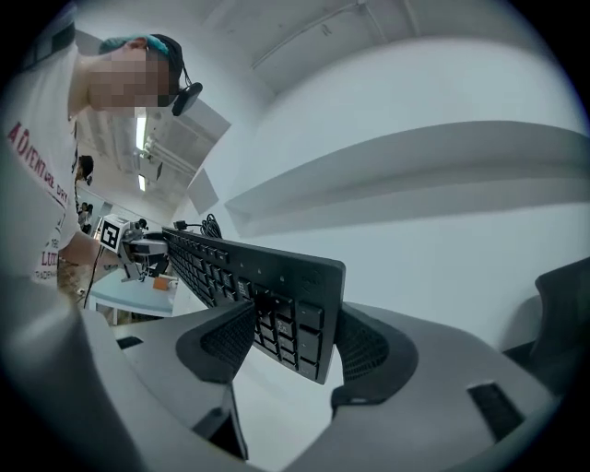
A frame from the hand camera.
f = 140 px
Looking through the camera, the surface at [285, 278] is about 3 in away.
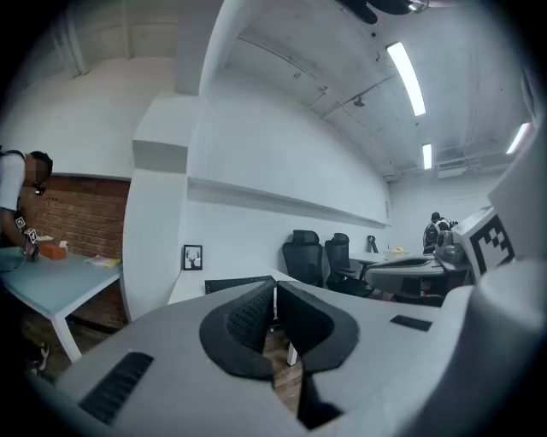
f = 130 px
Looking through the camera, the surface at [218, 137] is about 38 in away.
